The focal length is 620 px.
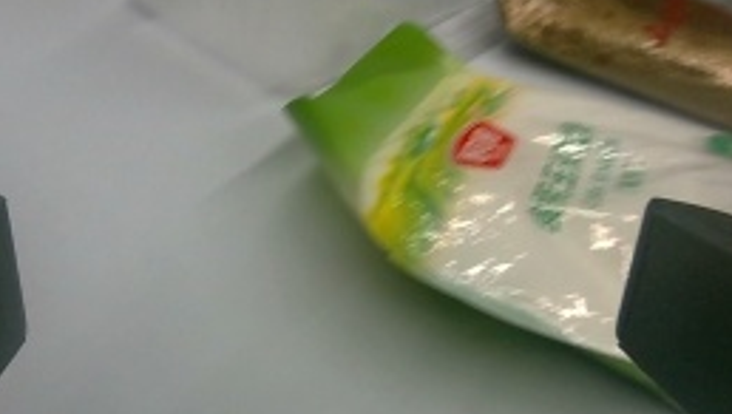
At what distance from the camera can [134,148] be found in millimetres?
221

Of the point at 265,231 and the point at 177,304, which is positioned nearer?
the point at 177,304

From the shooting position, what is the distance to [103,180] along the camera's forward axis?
20.6 cm

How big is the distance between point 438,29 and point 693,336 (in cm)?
26.7

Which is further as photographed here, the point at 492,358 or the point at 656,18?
the point at 656,18

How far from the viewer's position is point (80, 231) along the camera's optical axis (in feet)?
0.616

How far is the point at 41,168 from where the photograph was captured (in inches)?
8.05

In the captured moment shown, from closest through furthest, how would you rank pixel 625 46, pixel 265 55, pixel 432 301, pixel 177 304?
pixel 177 304
pixel 432 301
pixel 265 55
pixel 625 46

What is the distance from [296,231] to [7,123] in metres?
0.119

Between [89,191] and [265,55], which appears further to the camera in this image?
[265,55]

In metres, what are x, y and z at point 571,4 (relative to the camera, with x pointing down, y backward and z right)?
(-0.094, -0.307, 0.094)

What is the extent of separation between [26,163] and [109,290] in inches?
2.64

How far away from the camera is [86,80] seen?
24.6 cm

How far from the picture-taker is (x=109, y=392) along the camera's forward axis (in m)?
0.151

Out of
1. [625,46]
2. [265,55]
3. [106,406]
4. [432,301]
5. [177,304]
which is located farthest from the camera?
[625,46]

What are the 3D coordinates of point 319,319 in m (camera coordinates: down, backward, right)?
(0.034, -0.183, -0.014)

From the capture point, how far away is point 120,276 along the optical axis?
0.178 meters

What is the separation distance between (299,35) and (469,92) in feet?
0.235

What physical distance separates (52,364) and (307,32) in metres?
0.163

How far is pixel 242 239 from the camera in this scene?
200mm

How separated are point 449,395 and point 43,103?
0.608 feet

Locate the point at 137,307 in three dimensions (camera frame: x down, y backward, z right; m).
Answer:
(0.029, -0.172, -0.067)

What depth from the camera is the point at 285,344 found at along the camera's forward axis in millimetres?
174
